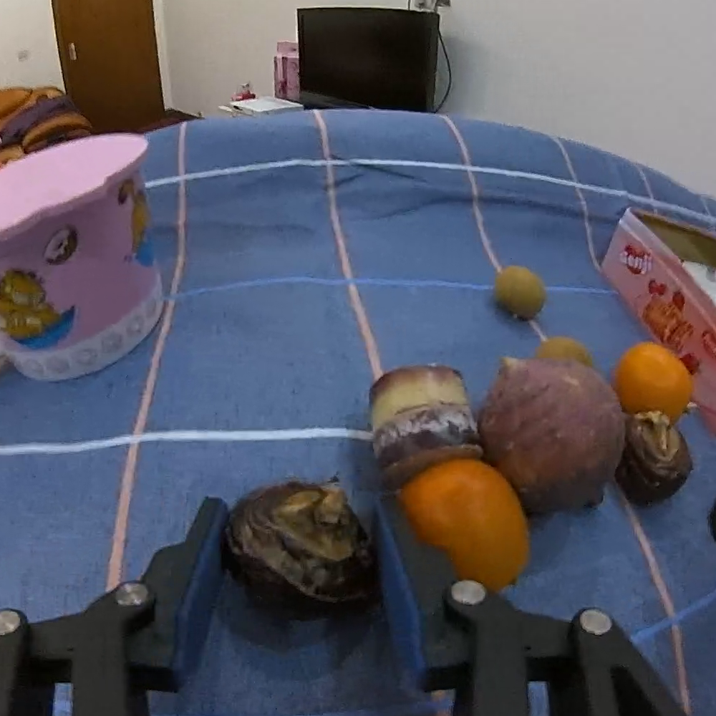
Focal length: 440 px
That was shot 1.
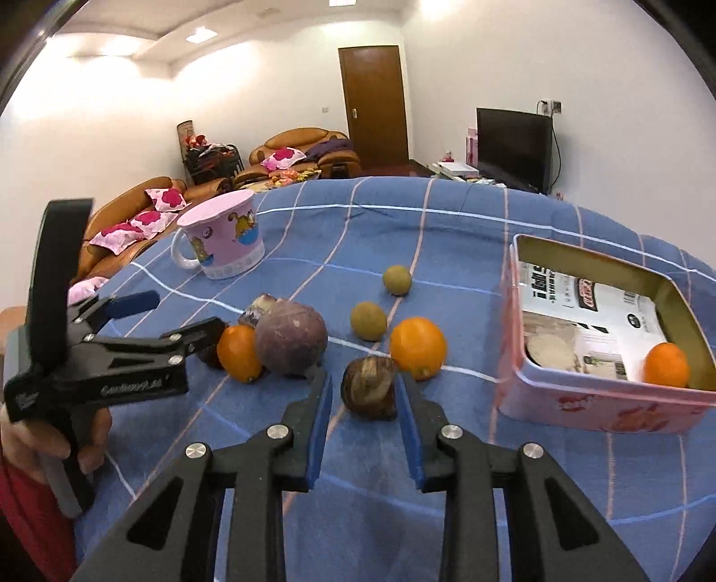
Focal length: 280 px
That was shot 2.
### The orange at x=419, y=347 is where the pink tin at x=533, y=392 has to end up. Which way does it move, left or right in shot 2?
left

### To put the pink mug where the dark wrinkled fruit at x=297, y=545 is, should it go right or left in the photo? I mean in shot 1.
right

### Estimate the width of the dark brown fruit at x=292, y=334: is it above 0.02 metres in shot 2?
yes

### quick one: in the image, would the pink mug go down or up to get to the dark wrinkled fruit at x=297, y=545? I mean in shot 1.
down

